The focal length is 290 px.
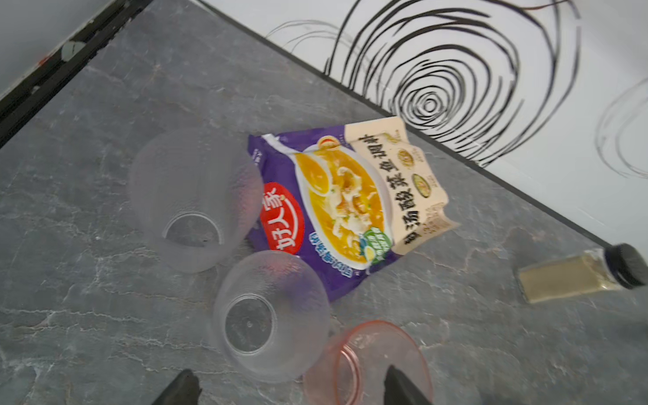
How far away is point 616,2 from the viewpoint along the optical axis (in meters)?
0.35

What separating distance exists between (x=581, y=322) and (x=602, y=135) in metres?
0.24

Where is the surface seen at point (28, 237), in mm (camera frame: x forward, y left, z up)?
(194, 219, -24)

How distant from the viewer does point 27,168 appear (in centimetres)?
21.2

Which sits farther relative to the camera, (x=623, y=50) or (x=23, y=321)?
(x=623, y=50)

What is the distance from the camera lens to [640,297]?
0.52 m

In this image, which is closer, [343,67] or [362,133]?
[362,133]

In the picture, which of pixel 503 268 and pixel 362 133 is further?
pixel 503 268

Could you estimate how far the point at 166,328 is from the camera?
21.2cm

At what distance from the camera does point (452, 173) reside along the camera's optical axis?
0.45 m

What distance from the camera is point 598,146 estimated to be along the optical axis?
46.4cm

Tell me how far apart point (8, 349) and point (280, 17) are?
42.9 cm

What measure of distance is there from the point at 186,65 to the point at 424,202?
0.990ft

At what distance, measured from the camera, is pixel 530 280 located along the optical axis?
15.51 inches

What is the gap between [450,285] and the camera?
1.171ft

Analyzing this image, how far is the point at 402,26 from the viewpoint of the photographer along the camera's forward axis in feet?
1.30

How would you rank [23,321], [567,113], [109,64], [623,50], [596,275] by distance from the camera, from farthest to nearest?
[567,113] > [623,50] > [596,275] > [109,64] > [23,321]

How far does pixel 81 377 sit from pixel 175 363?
59mm

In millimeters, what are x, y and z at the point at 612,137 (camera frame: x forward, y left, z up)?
(450, -387, 82)

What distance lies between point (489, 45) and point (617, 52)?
0.13 m

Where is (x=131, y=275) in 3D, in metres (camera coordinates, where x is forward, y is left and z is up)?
(0.215, 0.152, -0.054)

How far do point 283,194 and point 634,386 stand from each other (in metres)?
0.52

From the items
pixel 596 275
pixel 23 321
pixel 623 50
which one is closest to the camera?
pixel 23 321
